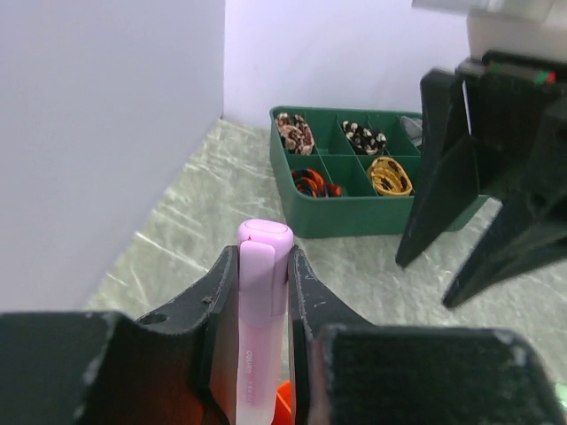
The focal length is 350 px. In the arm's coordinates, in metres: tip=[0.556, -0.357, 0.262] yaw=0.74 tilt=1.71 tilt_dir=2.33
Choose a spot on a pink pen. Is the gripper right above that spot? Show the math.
Pink pen: pixel (264, 243)
Going straight down, the gripper lands at: (268, 255)
Offset right in the picture ≈ -0.003 m
Offset up in the picture ≈ -0.012 m (measured in the arm's xy plane; from this camera angle, the point appears above the landing spot)
Picture right, in the arm's axes = (cos(yaw), sin(yaw)) = (cos(0.74), sin(0.74)) = (0.738, 0.674)
Picture up, in the arm's axes = (-sin(yaw), cos(yaw)) = (-0.674, 0.738)
Move = offset right × picture right + offset up × picture up = -0.003 × (0.738, 0.674) + (-0.012) × (-0.674, 0.738) = (0.006, -0.011) m
New position = tip + move = (0.556, -0.357) + (0.006, -0.011) = (0.562, -0.368) m
Distance to move = √(0.006² + (-0.011)²) = 0.013 m
Lined up (within 0.02 m)? 0.013 < 0.02, so yes
